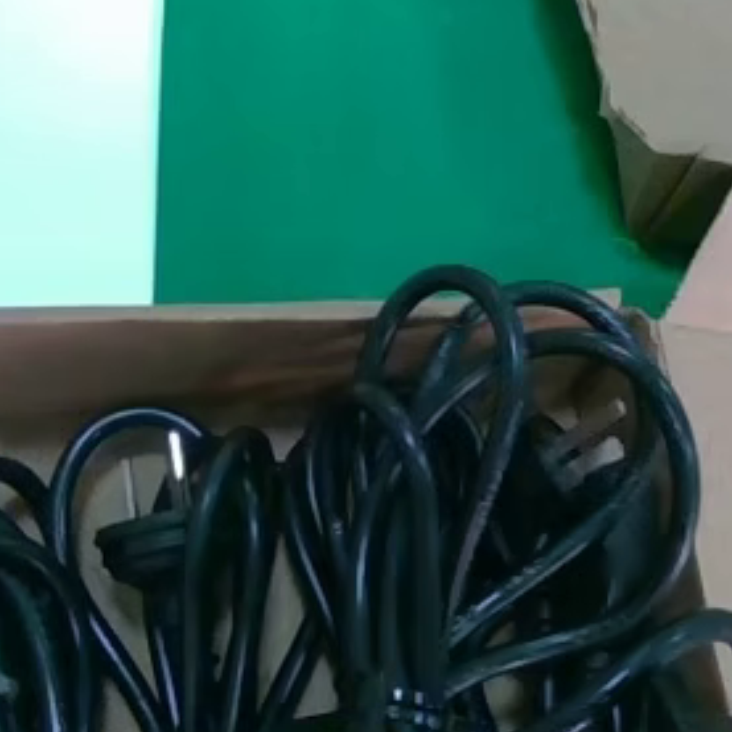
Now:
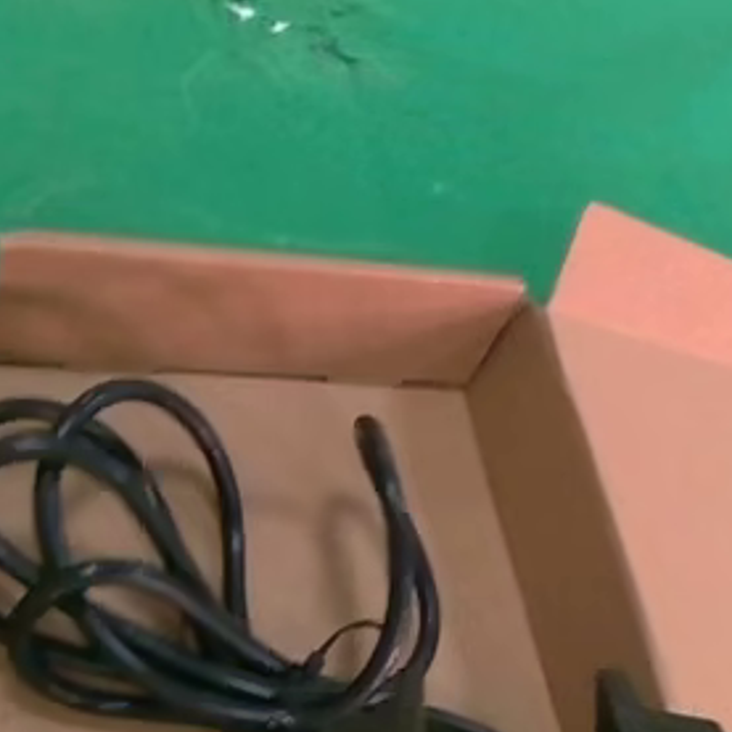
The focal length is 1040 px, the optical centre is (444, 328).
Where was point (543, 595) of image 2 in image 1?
out of view
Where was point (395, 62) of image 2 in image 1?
out of view
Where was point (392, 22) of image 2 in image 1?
out of view
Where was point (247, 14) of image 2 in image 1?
out of view
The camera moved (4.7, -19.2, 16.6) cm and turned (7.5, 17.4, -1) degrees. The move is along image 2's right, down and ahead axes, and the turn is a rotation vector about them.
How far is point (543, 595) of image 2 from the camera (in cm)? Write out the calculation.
In image 1: out of view, so can't triangulate
Estimated depth ≈ 34.7 cm
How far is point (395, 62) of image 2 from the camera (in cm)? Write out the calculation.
In image 1: out of view, so can't triangulate
Estimated depth ≈ 48.9 cm
